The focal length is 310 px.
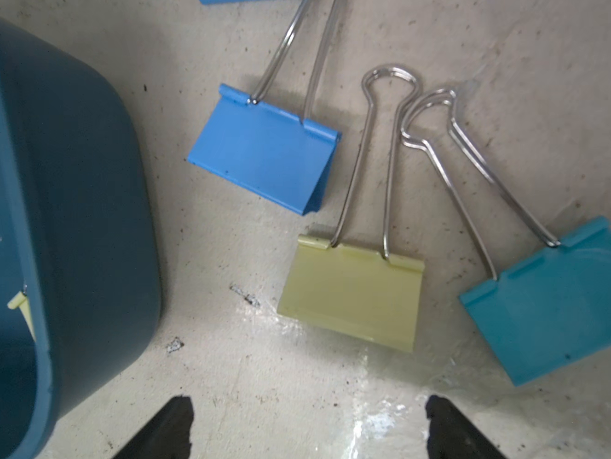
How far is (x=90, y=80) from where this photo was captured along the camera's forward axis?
13.2cm

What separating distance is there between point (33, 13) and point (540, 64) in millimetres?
239

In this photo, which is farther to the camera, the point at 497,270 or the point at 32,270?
the point at 497,270

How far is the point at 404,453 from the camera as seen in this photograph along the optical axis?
13.2 cm

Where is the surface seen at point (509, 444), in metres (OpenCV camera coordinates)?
(0.082, 0.081, 0.120)

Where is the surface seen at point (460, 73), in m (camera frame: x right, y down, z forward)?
(0.057, -0.053, 0.116)

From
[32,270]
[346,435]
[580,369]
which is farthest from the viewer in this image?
[346,435]

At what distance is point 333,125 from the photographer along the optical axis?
130 millimetres

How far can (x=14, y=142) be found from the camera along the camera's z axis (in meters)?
0.090

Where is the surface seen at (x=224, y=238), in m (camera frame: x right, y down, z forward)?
(-0.039, 0.004, 0.148)

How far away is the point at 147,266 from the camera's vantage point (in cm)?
14.3

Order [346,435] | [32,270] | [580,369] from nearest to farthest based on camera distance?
[32,270] → [580,369] → [346,435]

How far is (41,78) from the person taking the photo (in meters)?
0.104

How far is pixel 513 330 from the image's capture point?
0.340ft

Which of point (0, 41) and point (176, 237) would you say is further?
point (176, 237)

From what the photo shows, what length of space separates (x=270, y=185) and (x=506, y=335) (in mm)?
96

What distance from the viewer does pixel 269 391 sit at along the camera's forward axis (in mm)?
148

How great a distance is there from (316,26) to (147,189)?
10.6 cm

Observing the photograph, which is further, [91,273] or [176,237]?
[176,237]

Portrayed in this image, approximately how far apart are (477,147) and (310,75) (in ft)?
0.232

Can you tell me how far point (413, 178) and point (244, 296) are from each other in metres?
0.090

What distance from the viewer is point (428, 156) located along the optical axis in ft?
0.396
